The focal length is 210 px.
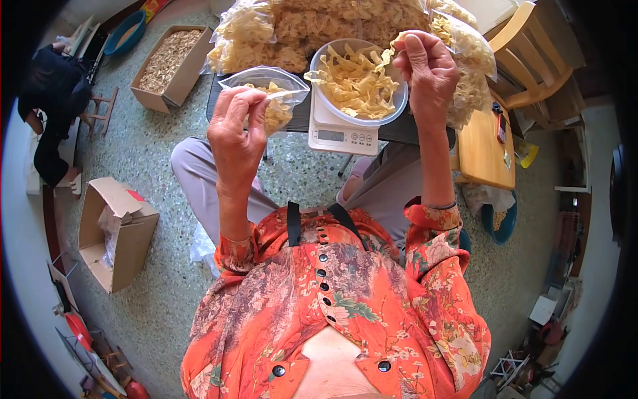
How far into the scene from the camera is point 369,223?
1.564 feet

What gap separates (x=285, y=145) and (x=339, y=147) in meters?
0.553

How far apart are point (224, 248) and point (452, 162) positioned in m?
0.693

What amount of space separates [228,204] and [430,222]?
31.3cm

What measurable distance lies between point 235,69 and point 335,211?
416mm

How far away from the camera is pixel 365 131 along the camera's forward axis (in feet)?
1.232

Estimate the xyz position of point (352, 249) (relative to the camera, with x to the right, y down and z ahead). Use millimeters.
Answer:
(60, 90, 326)

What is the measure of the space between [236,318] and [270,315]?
0.046 m

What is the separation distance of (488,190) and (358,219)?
0.915m

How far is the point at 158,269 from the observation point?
84.9 centimetres

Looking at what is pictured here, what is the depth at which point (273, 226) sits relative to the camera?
46.4 centimetres

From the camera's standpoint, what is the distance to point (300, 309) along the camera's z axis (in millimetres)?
221

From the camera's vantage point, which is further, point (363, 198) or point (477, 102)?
point (363, 198)

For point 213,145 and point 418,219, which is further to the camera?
point 418,219

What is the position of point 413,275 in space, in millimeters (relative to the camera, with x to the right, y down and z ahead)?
(161, 133, 294)

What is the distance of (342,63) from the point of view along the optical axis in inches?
12.11

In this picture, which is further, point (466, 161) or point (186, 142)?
point (466, 161)

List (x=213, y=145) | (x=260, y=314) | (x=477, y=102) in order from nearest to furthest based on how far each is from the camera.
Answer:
(x=213, y=145), (x=260, y=314), (x=477, y=102)

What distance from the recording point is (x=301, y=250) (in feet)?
1.042

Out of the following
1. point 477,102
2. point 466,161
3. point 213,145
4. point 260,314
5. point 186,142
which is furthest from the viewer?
point 466,161

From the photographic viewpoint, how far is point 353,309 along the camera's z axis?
216mm

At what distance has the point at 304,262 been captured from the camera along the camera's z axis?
30.6 cm

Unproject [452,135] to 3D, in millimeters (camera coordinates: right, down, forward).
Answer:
(368, -160, 443)
